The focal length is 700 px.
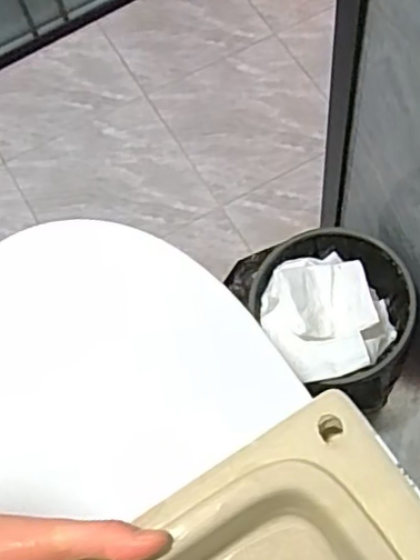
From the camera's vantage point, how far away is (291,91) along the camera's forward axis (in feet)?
4.79

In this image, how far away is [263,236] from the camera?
1.33m

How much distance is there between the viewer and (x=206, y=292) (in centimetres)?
84.9

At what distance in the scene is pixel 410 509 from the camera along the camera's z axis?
0.35 metres

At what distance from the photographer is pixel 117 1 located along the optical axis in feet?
5.31

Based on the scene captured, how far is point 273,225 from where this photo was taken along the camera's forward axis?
1336 mm

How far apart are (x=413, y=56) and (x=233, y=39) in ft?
2.90

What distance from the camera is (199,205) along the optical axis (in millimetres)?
1375

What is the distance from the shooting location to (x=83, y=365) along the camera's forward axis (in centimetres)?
86.1

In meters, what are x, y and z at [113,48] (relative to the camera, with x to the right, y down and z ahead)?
(-0.197, -0.493, 1.575)

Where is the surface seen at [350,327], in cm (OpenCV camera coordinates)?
(19.7, 6.7, 95.0)

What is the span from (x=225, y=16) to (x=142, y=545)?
1428mm

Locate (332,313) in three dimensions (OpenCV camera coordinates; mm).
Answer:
(175, 49, 966)

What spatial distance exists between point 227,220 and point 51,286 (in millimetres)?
545

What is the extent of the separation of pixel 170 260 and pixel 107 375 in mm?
157

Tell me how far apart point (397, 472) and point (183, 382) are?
49.6 centimetres

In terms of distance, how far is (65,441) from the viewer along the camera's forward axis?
84.4cm
